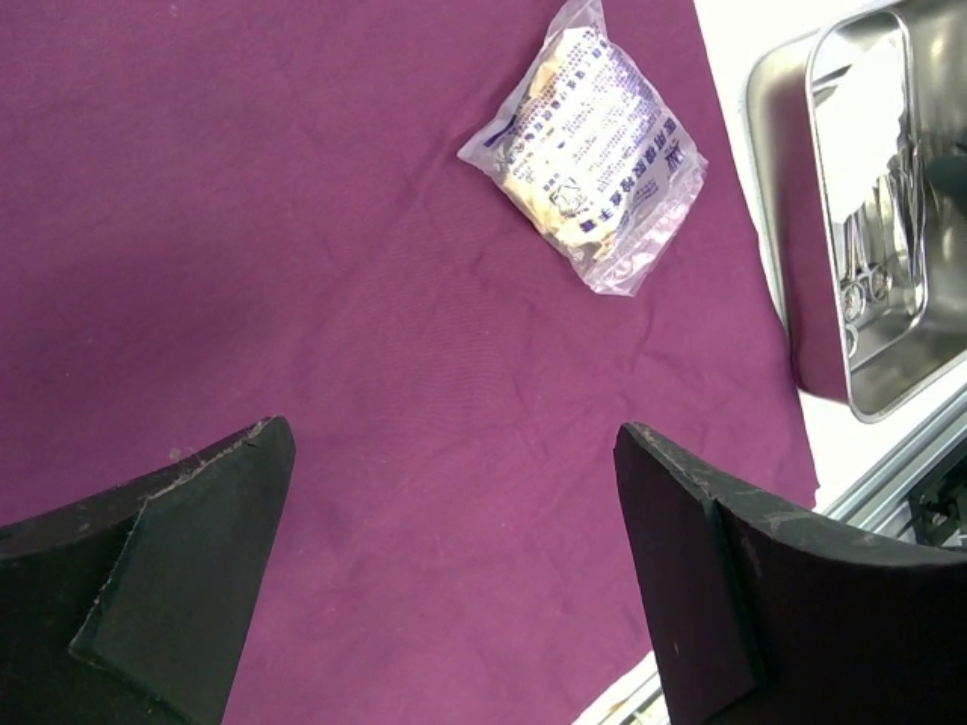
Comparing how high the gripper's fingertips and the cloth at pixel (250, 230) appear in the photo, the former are lower.
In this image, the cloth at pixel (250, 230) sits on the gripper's left.
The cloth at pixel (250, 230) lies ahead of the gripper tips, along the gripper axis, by 11cm.
